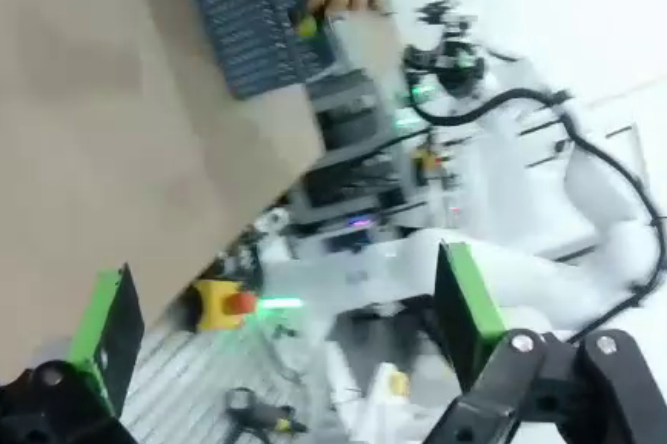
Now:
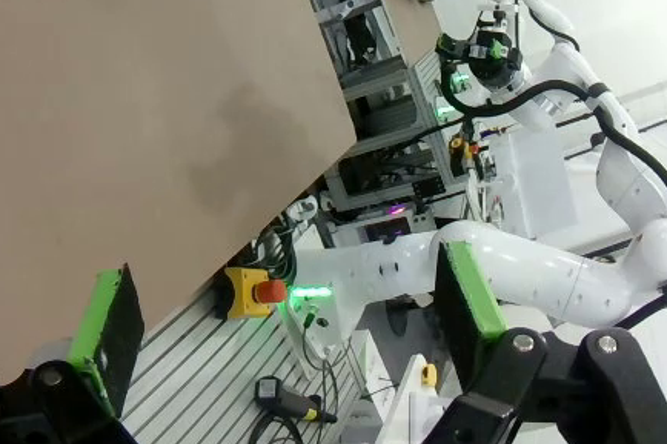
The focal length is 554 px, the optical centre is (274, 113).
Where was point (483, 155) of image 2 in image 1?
[443, 166]
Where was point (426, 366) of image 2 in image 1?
[395, 375]
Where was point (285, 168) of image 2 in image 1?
[253, 180]
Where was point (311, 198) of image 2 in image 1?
[277, 210]
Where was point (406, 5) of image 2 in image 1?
[368, 20]
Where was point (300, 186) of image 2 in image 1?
[270, 196]
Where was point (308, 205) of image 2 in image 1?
[274, 216]
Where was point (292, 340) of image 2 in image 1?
[261, 351]
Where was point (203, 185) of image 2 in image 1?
[175, 197]
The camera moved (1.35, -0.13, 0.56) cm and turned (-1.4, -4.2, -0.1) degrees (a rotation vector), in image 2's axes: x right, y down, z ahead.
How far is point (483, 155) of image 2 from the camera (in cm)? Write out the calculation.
Match in image 1: (443, 166)
Lens distortion: too large to triangulate
Depth ~ 282.8 cm
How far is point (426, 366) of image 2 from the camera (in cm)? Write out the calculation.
Match in image 1: (395, 375)
Lens distortion: too large to triangulate
Depth ~ 123.4 cm
